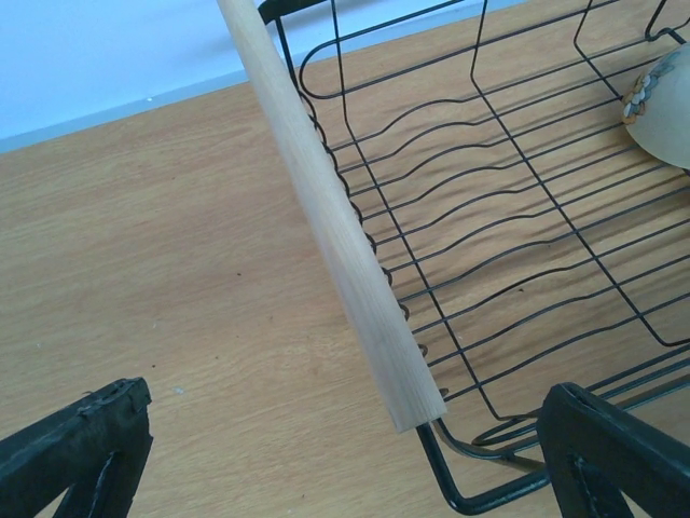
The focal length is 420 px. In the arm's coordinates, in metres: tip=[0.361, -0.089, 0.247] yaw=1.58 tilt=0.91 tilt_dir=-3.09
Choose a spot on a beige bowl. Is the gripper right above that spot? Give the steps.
Beige bowl: at (658, 103)
Where the gripper would land: (363, 444)
Offset right in the picture ≈ 0.250 m
Offset up in the picture ≈ 0.263 m
Picture right, in the arm's axes = (cos(yaw), sin(yaw)) = (cos(1.58), sin(1.58)) = (-0.009, 1.000)
Picture up, in the arm's axes = (-sin(yaw), cos(yaw)) = (-1.000, -0.009)
Move = offset right × picture right + offset up × picture up = 0.250 × (-0.009, 1.000) + 0.263 × (-1.000, -0.009) = (-0.265, 0.248) m
Target = tip + move = (0.361, -0.089) + (-0.265, 0.248) = (0.096, 0.159) m
Distance to move = √((-0.265)² + 0.248²) = 0.363 m
Lined up (within 0.02 m)? 0.363 ≥ 0.02, so no
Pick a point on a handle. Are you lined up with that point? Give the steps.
Handle: at (413, 399)
Where the gripper would land: (363, 444)
Offset right in the picture ≈ 0.018 m
Offset up in the picture ≈ 0.006 m
Picture right, in the arm's axes = (cos(yaw), sin(yaw)) = (cos(1.58), sin(1.58)) = (-0.009, 1.000)
Picture up, in the arm's axes = (-sin(yaw), cos(yaw)) = (-1.000, -0.009)
Move = offset right × picture right + offset up × picture up = 0.018 × (-0.009, 1.000) + 0.006 × (-1.000, -0.009) = (-0.006, 0.018) m
Target = tip + move = (0.361, -0.089) + (-0.006, 0.018) = (0.355, -0.071) m
Distance to move = √((-0.006)² + 0.018²) = 0.019 m
Lined up (within 0.02 m)? 0.019 < 0.02, so yes
